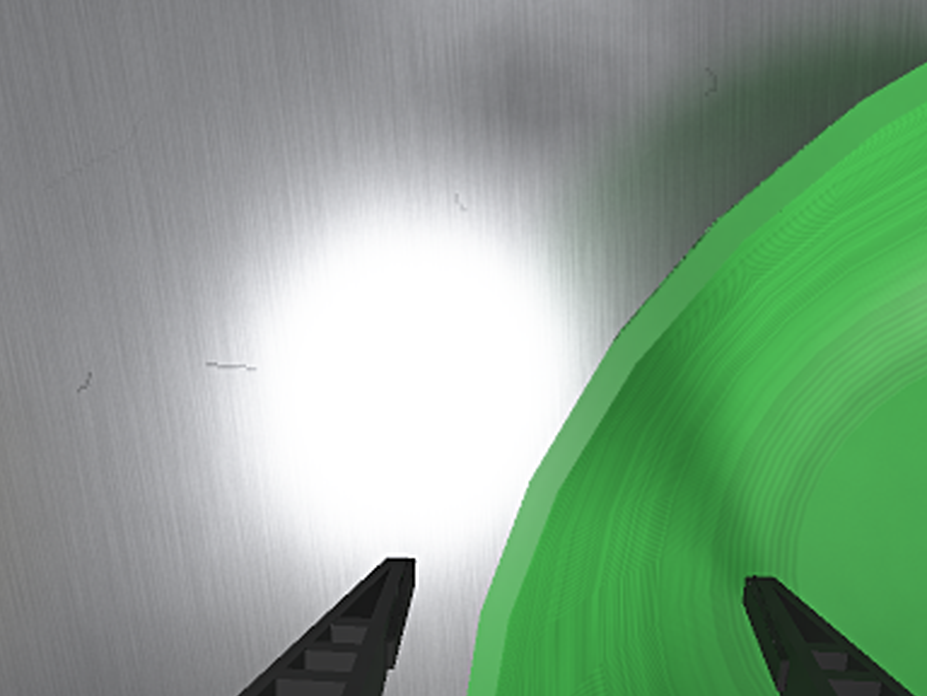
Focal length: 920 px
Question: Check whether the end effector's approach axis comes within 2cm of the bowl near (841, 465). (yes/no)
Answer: No

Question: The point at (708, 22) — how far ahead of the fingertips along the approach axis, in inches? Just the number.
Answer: 0.3

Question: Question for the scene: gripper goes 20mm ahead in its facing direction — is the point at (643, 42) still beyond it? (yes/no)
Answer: No

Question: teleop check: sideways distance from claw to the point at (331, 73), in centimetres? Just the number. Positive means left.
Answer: 3.8

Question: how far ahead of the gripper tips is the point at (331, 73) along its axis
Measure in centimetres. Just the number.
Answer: 0.7

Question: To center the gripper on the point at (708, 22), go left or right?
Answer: right

